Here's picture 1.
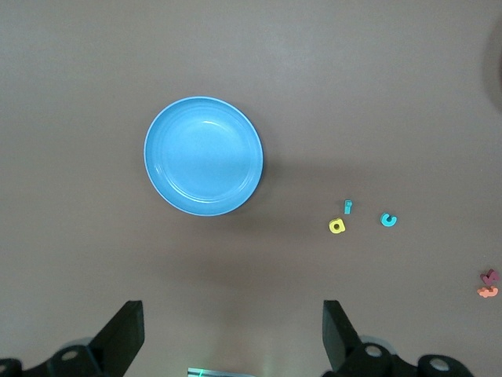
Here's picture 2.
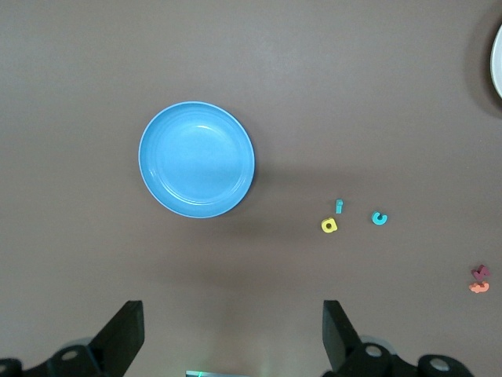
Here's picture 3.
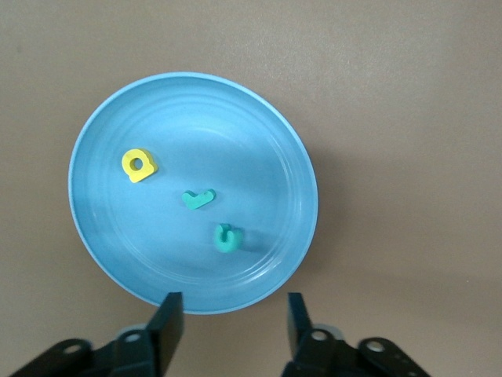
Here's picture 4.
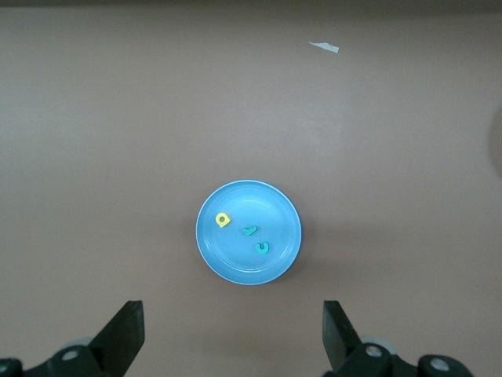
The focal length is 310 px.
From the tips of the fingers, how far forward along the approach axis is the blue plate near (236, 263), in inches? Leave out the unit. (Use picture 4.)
16.5
